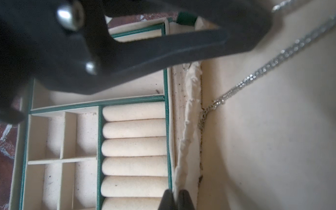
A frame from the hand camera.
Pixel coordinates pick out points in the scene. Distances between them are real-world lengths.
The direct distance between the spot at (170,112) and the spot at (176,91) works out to 1.7 cm.
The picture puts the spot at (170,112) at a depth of 12.7 cm.
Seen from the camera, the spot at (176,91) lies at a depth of 13.2 cm.
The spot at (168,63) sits 6.7 cm from the camera.
